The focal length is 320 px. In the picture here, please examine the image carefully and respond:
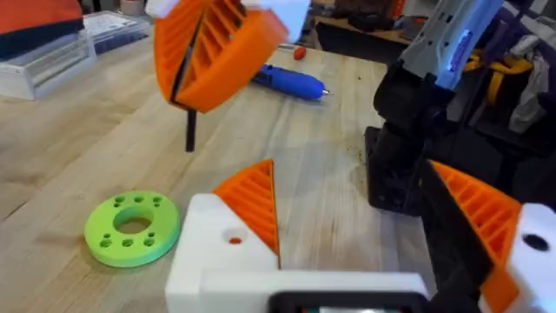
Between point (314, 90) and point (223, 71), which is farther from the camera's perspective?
point (314, 90)

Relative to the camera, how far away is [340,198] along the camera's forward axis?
0.42 meters

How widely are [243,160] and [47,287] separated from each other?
261 mm

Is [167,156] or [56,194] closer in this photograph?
[56,194]

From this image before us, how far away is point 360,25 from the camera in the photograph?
5.485 ft

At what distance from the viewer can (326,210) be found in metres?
0.40

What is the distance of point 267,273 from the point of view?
10.4 centimetres

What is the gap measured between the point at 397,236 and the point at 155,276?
274mm

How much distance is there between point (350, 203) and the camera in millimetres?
417

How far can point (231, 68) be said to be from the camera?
0.455 feet

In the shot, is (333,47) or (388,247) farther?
(333,47)

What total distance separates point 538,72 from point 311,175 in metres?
1.38

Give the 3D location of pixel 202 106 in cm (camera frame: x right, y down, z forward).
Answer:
(-3.4, -2.5, 14.9)

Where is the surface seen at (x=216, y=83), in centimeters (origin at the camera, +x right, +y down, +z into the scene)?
(-2.6, -3.4, 14.2)

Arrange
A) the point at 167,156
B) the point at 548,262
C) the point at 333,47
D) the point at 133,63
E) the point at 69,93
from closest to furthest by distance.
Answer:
the point at 548,262
the point at 167,156
the point at 69,93
the point at 133,63
the point at 333,47

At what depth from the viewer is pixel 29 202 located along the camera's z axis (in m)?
0.34

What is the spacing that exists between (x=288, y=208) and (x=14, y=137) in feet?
1.24

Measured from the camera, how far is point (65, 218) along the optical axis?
0.34 metres

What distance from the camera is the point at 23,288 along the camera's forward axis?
272mm

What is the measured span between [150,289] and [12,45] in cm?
45.8

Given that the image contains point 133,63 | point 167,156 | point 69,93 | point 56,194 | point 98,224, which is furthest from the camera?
point 133,63

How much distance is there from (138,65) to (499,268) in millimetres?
684

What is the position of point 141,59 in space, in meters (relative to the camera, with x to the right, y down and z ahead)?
(-0.289, -0.215, 0.680)
